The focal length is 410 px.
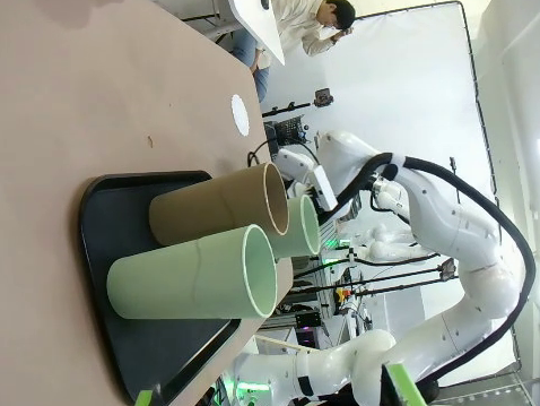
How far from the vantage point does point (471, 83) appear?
298.4 cm

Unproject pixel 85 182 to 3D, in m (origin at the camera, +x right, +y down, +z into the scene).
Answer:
(-0.187, -0.022, 0.386)

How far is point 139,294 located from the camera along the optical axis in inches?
14.56

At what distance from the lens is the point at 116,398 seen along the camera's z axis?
359 millimetres

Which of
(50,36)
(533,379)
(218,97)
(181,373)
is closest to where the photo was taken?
(50,36)

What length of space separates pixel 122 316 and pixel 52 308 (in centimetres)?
9.4

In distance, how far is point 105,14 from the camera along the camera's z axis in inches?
17.82

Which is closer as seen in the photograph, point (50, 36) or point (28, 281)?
point (28, 281)

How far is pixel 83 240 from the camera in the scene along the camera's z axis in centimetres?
35.1

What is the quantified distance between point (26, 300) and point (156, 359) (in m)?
0.194

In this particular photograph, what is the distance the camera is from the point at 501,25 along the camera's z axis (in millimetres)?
3341

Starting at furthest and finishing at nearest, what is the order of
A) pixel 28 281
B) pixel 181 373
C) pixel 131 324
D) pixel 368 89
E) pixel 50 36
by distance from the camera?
pixel 368 89, pixel 181 373, pixel 131 324, pixel 50 36, pixel 28 281

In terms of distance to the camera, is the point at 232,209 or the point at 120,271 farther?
the point at 232,209

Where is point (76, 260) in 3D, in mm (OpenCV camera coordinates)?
(-183, 52, 354)

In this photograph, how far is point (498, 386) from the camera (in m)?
3.544

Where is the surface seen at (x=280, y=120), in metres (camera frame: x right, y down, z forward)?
(0.080, -0.625, 3.059)

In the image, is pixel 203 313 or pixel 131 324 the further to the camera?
pixel 131 324

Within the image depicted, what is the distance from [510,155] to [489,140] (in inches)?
10.59

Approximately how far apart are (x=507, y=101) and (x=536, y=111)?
0.442 metres

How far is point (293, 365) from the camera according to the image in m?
0.903

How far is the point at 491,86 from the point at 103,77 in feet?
12.980

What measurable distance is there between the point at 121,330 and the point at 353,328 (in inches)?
94.08

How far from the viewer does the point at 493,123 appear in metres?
3.521
